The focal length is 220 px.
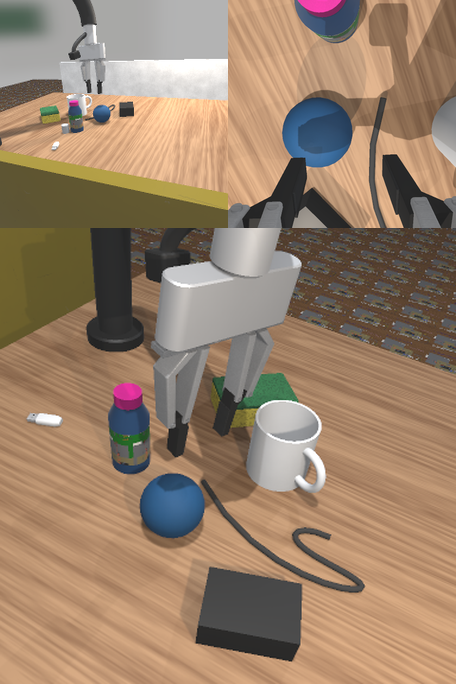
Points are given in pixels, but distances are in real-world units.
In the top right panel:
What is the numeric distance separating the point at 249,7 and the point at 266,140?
14.2 cm

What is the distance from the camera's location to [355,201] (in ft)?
0.870

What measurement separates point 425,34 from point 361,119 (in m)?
0.107

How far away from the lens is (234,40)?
0.759 ft

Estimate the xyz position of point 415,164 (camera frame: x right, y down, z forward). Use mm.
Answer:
(82, 57, 251)

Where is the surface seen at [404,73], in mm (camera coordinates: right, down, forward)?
(64, -42, 229)

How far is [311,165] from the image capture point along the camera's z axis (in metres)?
0.198

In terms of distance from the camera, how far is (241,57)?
235mm

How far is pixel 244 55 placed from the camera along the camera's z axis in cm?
23.4

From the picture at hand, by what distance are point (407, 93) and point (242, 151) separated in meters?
0.198

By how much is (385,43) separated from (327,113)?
0.319 feet

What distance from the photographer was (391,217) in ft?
0.877

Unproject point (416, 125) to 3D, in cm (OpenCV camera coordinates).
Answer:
(8.0, 1.2, 24.0)

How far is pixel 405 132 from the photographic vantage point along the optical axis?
0.797ft

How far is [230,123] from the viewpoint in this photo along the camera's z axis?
252 millimetres

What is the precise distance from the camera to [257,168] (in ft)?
0.864
